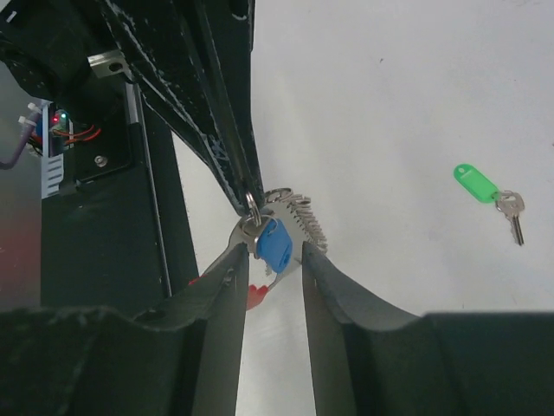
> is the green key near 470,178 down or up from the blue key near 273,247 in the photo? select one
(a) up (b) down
(a)
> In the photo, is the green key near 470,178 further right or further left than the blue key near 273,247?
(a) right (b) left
(a)
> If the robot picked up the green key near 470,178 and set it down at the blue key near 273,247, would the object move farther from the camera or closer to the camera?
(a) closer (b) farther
(a)
